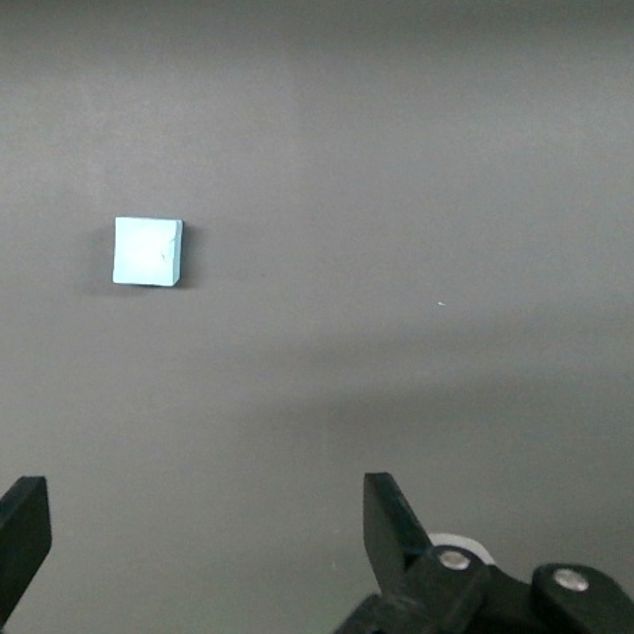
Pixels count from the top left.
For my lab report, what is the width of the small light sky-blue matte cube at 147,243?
6.2 centimeters

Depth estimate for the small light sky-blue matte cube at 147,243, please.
51.4 centimeters

